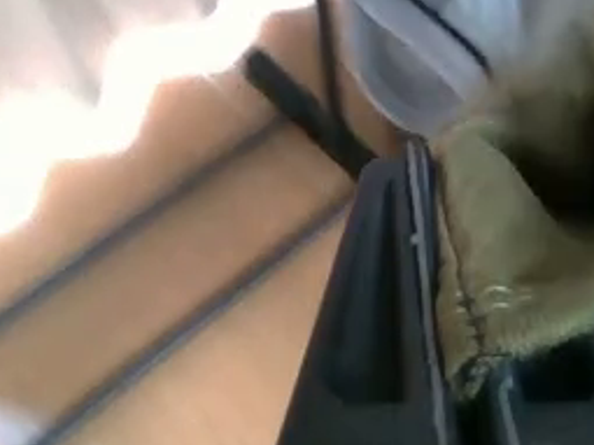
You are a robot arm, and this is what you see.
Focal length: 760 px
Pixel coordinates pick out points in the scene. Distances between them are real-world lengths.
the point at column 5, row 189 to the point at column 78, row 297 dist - 7.3in.
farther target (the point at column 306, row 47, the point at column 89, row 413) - The point at column 306, row 47.
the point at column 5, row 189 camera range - 39.9in.
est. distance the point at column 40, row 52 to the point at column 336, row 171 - 14.9in.
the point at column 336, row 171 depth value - 38.2in.
